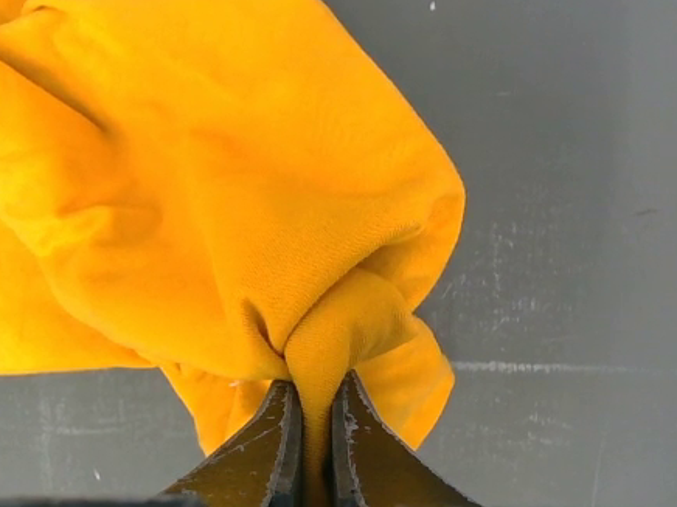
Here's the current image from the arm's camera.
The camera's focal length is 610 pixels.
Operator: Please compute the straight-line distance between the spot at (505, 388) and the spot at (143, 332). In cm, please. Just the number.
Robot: 15.7
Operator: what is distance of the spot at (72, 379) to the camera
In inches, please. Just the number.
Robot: 10.6
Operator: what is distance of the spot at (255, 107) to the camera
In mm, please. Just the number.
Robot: 180
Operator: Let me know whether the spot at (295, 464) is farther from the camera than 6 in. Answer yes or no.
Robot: no
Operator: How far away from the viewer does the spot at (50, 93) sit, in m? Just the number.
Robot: 0.197
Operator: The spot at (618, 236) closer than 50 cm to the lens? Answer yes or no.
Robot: yes
